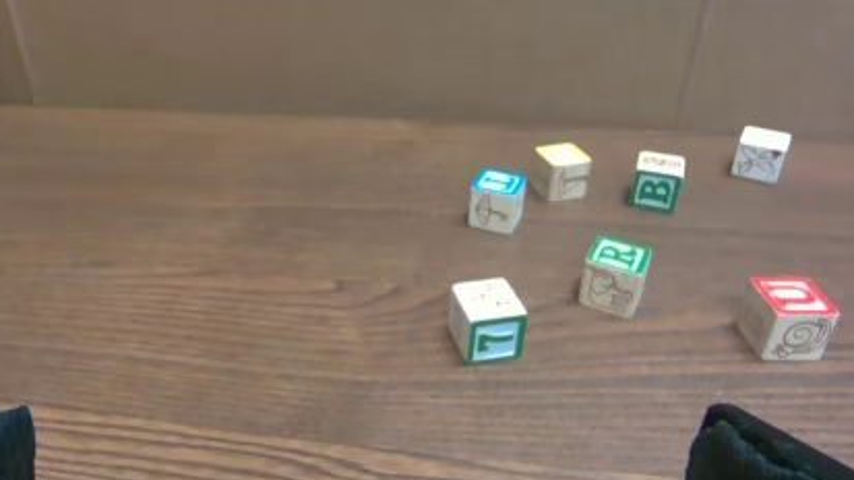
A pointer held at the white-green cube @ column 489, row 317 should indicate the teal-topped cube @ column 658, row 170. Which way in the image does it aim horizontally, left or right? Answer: right
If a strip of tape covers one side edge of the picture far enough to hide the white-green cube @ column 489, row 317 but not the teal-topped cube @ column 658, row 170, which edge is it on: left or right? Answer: left
